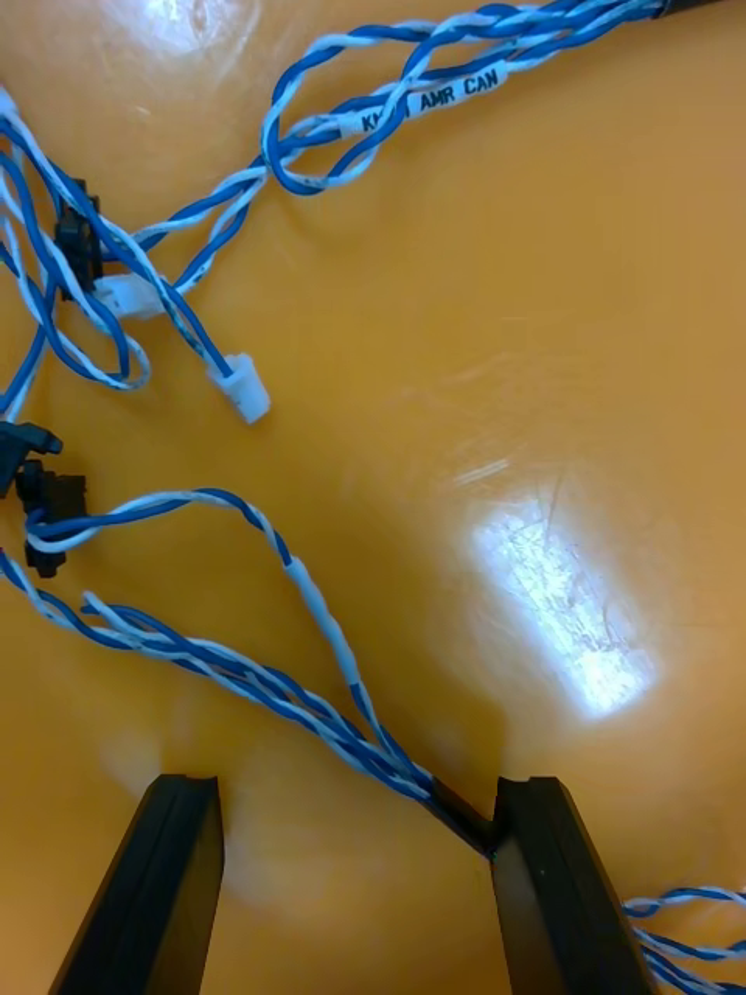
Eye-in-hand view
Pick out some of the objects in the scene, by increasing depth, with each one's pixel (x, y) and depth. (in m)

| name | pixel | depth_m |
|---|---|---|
| black plastic connector | [75, 235] | 0.076 |
| white plastic connector | [126, 296] | 0.078 |
| blue white twisted cable | [459, 58] | 0.080 |
| white plastic connector | [244, 387] | 0.085 |
| black plastic connector | [56, 498] | 0.086 |
| blue white twisted cable | [125, 627] | 0.094 |
| blue white twisted cable | [658, 950] | 0.118 |

